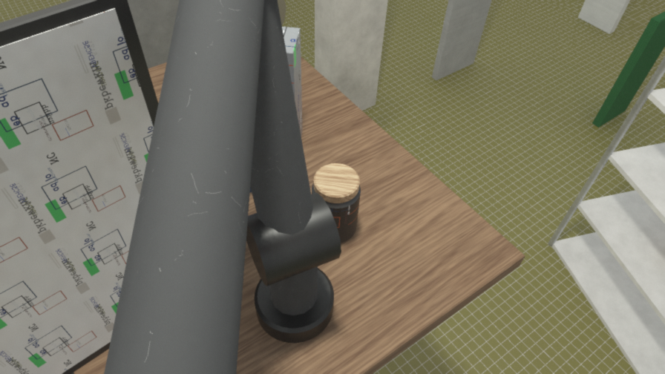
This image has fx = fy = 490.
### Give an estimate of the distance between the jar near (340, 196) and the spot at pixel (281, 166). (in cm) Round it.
18

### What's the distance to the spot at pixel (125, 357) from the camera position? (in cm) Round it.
20

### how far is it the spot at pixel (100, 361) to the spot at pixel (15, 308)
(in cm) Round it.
21

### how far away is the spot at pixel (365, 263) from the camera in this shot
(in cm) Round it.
66

